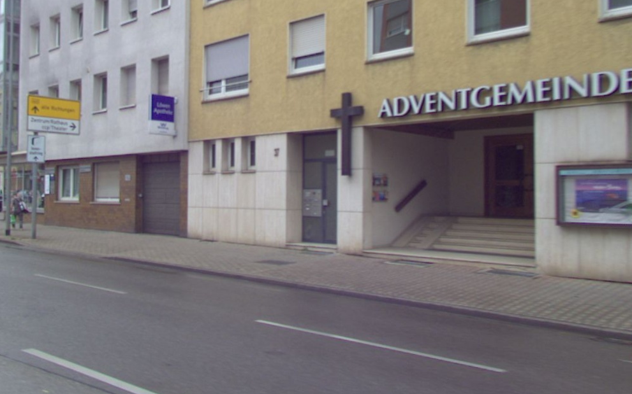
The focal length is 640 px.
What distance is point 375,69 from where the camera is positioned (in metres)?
15.1

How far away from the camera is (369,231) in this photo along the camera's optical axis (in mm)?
15544

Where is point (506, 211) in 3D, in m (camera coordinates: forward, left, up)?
(18.07, -4.98, -0.34)

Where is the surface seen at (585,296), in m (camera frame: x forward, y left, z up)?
(10.85, -4.14, -1.49)

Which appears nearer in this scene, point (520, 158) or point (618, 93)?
point (618, 93)

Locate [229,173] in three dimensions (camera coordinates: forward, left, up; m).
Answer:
(18.31, 2.52, 0.66)

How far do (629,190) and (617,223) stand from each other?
0.58 m

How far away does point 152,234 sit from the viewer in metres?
21.4

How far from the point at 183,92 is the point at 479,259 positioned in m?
9.87

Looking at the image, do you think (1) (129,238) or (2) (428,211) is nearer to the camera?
(2) (428,211)

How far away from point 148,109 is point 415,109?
32.8 ft

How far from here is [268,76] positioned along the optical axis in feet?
56.9

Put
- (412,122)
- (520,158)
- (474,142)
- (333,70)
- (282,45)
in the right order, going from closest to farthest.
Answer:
(412,122) → (333,70) → (282,45) → (474,142) → (520,158)

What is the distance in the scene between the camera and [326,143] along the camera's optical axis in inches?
669

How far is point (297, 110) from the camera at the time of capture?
16671 mm

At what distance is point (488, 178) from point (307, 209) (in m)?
5.06

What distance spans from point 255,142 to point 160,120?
11.1ft

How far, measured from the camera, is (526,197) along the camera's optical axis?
21.7 metres

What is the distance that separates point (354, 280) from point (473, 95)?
14.7ft

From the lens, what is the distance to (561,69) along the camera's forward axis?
12.6 metres

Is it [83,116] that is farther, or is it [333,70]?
[83,116]

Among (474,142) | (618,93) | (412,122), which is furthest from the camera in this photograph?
(474,142)

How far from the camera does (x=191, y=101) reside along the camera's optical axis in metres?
19.5
